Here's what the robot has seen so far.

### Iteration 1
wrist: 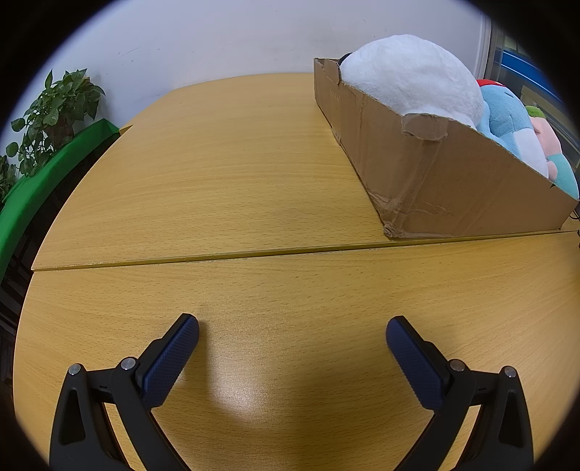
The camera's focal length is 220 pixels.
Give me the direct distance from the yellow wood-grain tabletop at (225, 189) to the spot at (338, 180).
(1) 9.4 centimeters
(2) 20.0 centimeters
1

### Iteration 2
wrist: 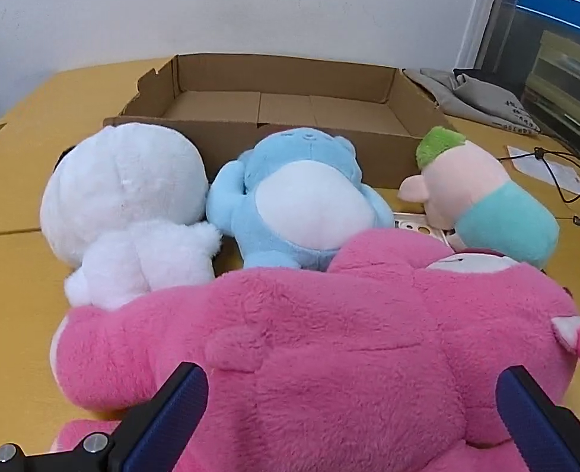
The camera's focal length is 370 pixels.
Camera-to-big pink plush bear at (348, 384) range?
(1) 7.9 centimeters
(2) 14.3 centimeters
2
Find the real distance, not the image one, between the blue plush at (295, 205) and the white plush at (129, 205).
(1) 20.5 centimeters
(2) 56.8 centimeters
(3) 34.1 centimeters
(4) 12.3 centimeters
4

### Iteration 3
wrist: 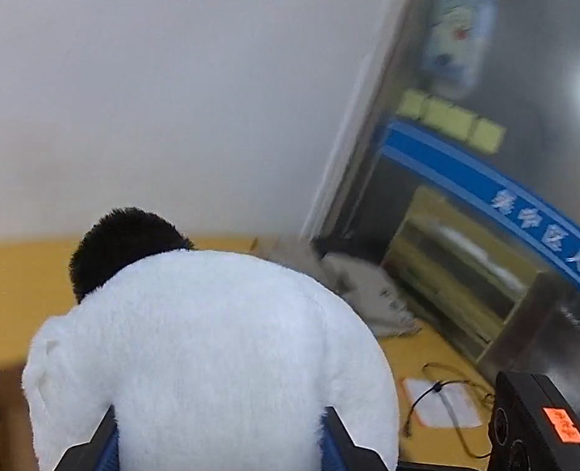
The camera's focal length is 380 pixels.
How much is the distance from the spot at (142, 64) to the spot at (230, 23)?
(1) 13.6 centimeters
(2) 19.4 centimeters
2
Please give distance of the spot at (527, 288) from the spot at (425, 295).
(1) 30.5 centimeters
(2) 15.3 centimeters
1
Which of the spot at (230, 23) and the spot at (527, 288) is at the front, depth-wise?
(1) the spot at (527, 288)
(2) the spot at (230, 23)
2

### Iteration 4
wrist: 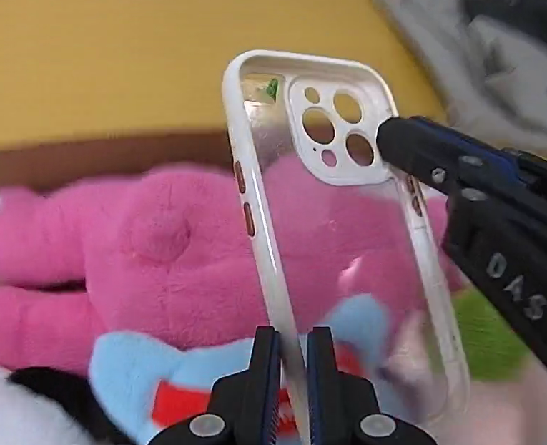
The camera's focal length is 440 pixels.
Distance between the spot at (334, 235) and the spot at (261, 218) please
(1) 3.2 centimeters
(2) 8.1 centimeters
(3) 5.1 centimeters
1
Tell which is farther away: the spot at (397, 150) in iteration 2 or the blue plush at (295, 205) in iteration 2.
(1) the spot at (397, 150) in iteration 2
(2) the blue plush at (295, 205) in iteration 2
1
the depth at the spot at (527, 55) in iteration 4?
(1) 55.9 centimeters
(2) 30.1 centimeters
1
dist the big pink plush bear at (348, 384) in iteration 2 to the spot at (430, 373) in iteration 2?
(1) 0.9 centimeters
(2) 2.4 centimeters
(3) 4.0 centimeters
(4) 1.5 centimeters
3
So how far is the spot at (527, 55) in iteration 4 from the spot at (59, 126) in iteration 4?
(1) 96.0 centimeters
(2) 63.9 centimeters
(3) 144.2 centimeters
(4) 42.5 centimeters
2
